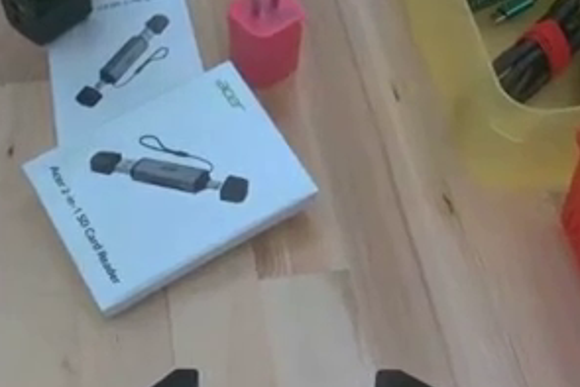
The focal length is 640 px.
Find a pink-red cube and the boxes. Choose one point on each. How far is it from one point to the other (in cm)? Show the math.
Pink-red cube: at (268, 40), depth ≈ 33.1 cm
Boxes: at (168, 181), depth ≈ 30.3 cm
Offset in the image plane ≈ 9.2 cm
Depth offset = 33.1 − 30.3 = 2.8 cm
Distance = √(offset in the image plane² + depth offset²) = √(9.2² + 2.8²) = 9.6 cm
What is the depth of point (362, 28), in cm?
38.1
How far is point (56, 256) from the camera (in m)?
0.32
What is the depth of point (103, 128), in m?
0.31
